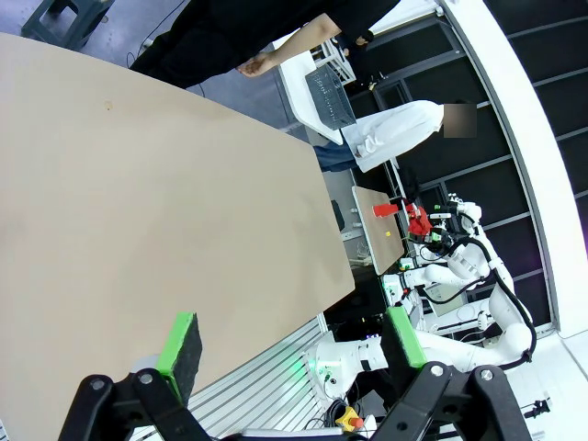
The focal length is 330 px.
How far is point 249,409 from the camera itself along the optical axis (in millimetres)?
742

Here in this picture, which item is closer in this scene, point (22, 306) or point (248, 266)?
point (22, 306)

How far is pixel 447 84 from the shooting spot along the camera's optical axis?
11.303ft

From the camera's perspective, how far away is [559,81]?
2.697 metres

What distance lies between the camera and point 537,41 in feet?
9.033

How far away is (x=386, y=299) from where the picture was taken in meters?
2.046

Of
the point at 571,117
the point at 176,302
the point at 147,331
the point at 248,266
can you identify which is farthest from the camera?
the point at 571,117

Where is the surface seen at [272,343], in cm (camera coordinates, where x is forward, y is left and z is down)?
(69.1, 4.4, 25.2)

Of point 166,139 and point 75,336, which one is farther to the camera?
point 166,139

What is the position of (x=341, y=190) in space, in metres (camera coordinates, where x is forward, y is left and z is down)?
(3.559, -0.522, -0.385)

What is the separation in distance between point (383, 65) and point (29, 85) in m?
4.141

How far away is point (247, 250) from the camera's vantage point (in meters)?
0.720

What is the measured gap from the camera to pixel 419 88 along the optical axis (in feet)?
11.820

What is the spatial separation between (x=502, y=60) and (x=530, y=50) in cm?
44.2

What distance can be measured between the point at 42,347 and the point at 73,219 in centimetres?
17.7

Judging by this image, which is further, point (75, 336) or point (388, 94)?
point (388, 94)

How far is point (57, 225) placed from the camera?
35.9 centimetres

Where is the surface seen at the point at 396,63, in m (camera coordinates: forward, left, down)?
(3.679, -1.287, -2.020)

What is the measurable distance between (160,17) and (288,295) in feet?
7.538

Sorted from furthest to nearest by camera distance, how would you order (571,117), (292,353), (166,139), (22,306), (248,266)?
(571,117), (292,353), (248,266), (166,139), (22,306)

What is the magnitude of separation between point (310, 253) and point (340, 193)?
101.17 inches

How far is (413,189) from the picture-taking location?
3.711 metres

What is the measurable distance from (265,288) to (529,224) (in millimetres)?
3662
